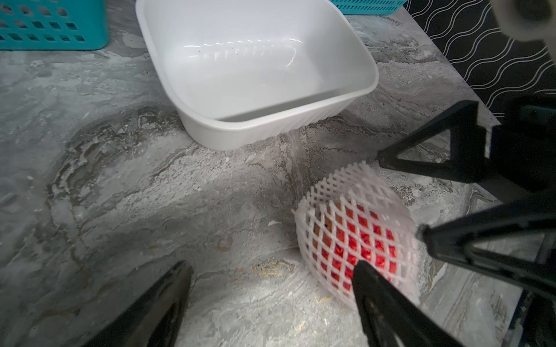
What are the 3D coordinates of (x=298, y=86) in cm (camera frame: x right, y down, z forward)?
(3.5, -10.2, 27.3)

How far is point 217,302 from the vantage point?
157 millimetres

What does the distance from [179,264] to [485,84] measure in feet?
2.369

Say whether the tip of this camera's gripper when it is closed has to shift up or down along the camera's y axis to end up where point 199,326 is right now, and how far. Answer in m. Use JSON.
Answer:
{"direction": "down", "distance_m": 0.066}

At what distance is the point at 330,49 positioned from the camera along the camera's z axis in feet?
0.906

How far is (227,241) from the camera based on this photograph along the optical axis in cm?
17.6

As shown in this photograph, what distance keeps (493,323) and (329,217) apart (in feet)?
0.920

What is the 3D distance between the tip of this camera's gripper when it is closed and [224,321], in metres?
0.098

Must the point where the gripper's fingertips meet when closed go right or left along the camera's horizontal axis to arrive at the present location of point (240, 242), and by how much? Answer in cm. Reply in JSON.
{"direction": "left", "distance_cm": 3.1}

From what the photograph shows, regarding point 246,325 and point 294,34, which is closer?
point 246,325

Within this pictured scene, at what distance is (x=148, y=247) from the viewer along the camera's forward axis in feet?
0.513

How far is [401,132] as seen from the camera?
12.46 inches

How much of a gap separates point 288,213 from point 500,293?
307 millimetres

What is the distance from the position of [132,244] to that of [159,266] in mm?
27

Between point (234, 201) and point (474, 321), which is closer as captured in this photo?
point (234, 201)

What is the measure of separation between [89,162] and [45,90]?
3.10 inches

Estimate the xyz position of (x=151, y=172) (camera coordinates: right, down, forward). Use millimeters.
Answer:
(-112, 7, 177)

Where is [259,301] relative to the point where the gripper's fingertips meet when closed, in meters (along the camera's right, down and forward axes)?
(-0.013, 0.060, 0.072)

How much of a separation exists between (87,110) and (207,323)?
0.204 metres

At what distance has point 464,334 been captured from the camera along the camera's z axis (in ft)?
0.712

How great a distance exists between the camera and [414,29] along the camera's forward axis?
48.5cm

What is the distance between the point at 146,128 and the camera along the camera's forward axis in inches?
7.48

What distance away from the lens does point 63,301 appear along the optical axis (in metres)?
0.131

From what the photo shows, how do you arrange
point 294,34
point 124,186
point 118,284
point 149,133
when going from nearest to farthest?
point 118,284, point 124,186, point 149,133, point 294,34

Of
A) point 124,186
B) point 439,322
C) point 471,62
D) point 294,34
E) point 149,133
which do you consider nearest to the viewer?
point 124,186

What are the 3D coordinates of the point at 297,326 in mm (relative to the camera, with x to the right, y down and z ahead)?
(20, 132, 169)

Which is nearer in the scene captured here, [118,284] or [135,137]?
[118,284]
